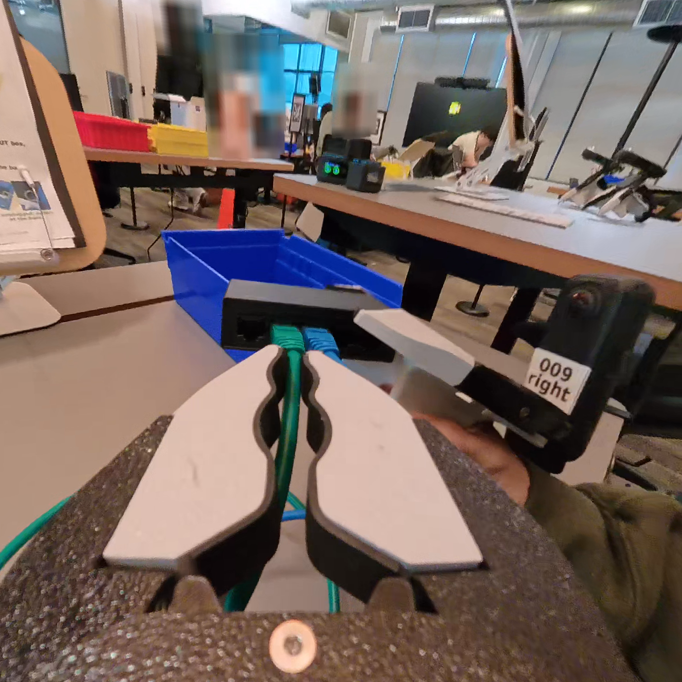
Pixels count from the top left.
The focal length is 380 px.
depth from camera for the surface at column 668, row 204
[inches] Its depth is about 93.4 in.
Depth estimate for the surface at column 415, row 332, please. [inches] About 6.9 in.
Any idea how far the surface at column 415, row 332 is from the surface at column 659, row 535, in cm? That's roughly 18.4 cm.
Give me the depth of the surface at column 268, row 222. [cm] That's 452.9 cm.
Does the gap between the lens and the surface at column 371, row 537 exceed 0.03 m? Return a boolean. True
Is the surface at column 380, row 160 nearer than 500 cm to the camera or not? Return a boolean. True
